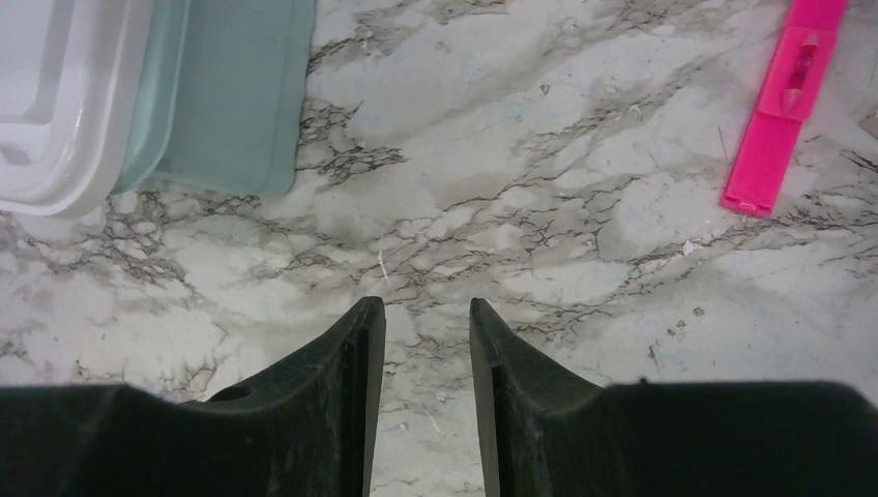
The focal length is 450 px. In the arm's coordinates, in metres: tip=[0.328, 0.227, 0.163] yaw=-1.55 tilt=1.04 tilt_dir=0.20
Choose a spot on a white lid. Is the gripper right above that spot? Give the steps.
White lid: pixel (71, 40)
Going straight down, the gripper lands at: (501, 310)
Error right in the picture ≈ -0.158 m
Error up in the picture ≈ 0.117 m
Picture right, in the arm's axes = (cos(yaw), sin(yaw)) = (cos(-1.55), sin(-1.55)) = (0.021, -1.000)
Picture up, in the arm's axes = (-sin(yaw), cos(yaw)) = (1.000, 0.021)
Move = error right × picture right + error up × picture up = -0.158 × (0.021, -1.000) + 0.117 × (1.000, 0.021) = (0.114, 0.160) m
New position = tip + move = (0.328, 0.227) + (0.114, 0.160) = (0.442, 0.387) m
Distance to move = √(0.114² + 0.160²) = 0.196 m
Lined up (within 0.02 m)? 0.196 ≥ 0.02, so no
